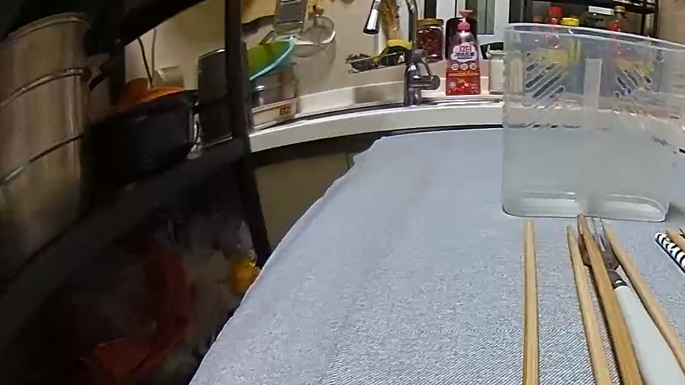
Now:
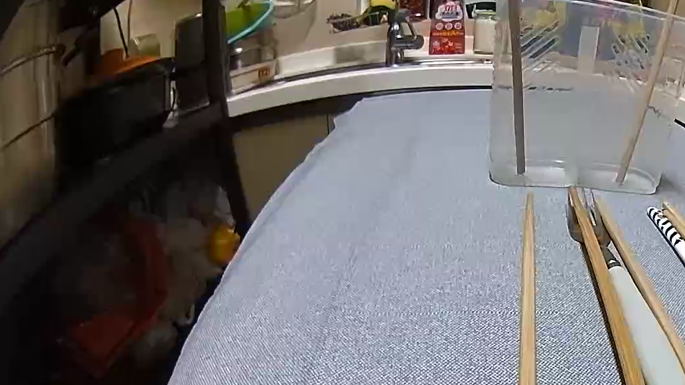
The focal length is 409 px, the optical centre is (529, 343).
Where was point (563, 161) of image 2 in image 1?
[574, 193]
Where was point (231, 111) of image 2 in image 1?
[254, 147]
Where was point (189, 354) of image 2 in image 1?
[207, 366]
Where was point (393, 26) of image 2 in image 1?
[410, 67]
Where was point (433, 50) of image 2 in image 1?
[449, 90]
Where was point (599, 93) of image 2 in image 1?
[605, 123]
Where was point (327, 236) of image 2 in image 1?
[344, 262]
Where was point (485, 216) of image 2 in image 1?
[497, 244]
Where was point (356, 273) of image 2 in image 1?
[371, 295]
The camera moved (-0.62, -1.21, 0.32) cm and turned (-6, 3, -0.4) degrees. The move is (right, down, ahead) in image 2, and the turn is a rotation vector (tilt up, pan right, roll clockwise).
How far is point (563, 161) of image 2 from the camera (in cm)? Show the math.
Same point in image 1: (574, 193)
Lens distortion: too large to triangulate
Depth by eye ~ 29.8 cm
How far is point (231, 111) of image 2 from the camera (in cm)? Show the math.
Same point in image 1: (254, 147)
Lens distortion: too large to triangulate
Depth by eye ~ 54.0 cm
